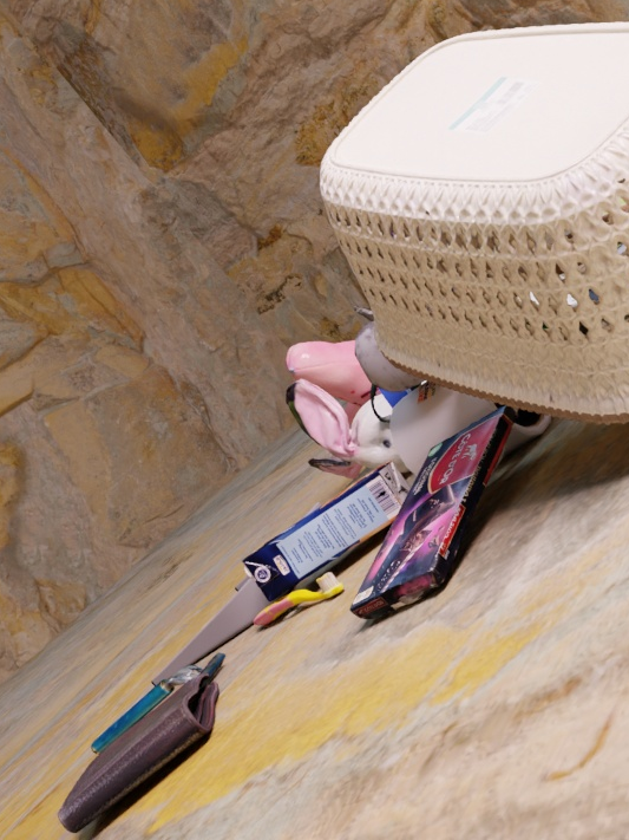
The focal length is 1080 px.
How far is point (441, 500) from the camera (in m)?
0.64
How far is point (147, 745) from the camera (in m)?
0.68
